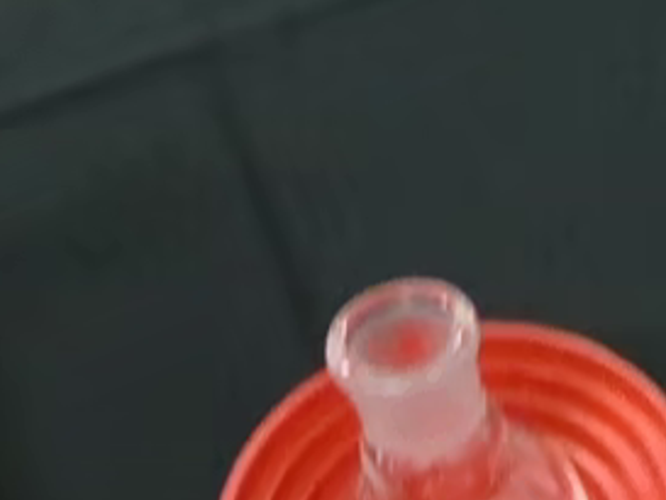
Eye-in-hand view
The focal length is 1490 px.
**Question:** Camera distance of the surface at 18,52? Answer in a sentence.
**Answer:** I'd estimate 0.529 m.

**Question:** Along the optical axis, what's the offset from the surface at 601,491 to the surface at 15,467? Tell me briefly.
**Answer:** 0.094 m.

**Question:** Estimate how far from the lens the surface at 54,120 is. Answer in a sentence.
**Answer:** I'd say 0.494 m.

**Question:** Identify whichever of the surface at 464,164 and the surface at 286,406 lies farther from the camera. Tell me briefly.
**Answer:** The surface at 464,164, by depth.

**Question:** I'd like the distance from the camera to the surface at 164,42. Answer in a sentence.
**Answer:** The camera is 0.514 m from the surface at 164,42.

